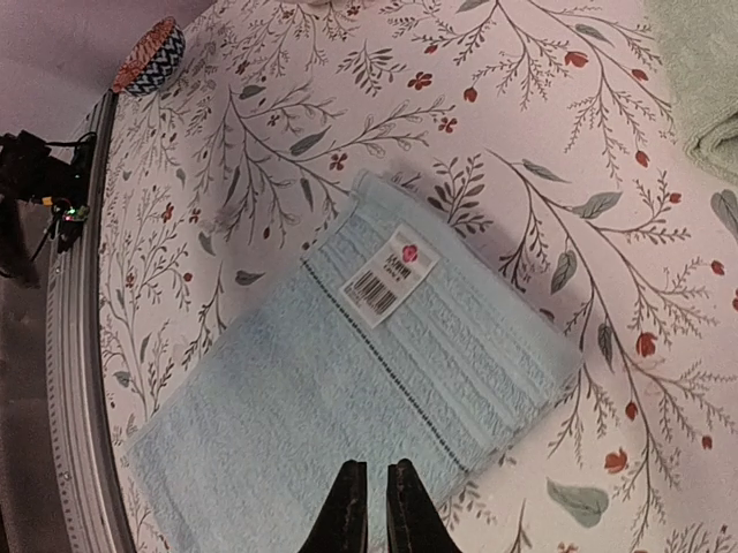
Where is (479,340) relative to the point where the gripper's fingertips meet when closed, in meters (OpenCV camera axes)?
(0.049, -0.021, 0.084)

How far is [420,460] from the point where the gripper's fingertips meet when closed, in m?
0.089

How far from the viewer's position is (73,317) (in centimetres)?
37.8

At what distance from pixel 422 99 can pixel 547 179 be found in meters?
0.099

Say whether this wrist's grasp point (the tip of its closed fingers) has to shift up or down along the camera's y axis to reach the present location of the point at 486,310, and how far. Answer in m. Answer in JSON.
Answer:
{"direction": "up", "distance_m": 0.035}

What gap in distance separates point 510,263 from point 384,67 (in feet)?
0.567

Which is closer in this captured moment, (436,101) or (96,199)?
(436,101)

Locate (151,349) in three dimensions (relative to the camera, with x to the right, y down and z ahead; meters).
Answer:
(-0.183, 0.064, 0.290)

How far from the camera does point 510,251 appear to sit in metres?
0.189

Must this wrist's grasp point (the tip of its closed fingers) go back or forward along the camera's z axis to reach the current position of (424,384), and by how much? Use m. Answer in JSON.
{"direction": "forward", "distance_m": 0.087}

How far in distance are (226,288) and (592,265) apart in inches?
9.09

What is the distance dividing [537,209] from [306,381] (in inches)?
6.01

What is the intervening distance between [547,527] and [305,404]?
0.140 m

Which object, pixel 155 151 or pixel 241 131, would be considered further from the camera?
pixel 155 151

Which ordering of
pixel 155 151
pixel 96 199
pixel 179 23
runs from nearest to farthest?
pixel 155 151 → pixel 96 199 → pixel 179 23

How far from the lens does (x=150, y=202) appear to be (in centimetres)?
34.9

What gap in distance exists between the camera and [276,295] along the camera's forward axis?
0.232 m

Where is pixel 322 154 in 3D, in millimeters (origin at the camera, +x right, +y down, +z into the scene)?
(-33, -82, 261)

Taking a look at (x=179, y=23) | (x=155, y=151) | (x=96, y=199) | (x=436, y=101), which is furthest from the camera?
(x=179, y=23)

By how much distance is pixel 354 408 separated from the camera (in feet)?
0.629

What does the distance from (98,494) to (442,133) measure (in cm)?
44.8

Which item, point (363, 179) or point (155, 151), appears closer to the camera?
point (363, 179)

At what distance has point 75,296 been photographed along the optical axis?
1.268ft

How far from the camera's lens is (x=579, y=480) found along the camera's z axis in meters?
0.145

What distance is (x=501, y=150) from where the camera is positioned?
0.205 meters

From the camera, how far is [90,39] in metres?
0.449

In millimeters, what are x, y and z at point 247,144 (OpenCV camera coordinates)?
(-102, -106, 301)
